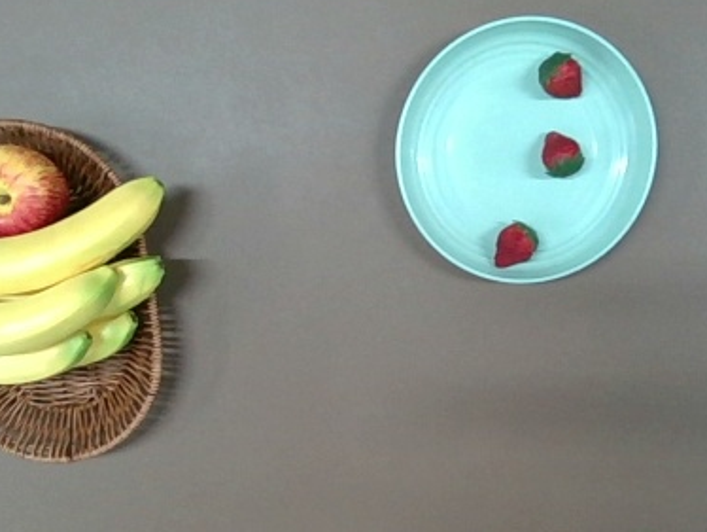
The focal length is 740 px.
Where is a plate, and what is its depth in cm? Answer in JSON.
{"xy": [477, 116], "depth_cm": 57.3}
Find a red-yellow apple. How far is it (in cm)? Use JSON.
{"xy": [12, 188], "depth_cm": 53.1}
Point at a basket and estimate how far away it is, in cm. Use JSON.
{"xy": [74, 415], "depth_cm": 62.5}
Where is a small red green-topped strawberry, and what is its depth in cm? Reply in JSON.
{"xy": [562, 150], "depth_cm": 55.2}
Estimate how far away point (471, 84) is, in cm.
56.8
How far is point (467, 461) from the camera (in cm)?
63.7
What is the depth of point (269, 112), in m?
0.58
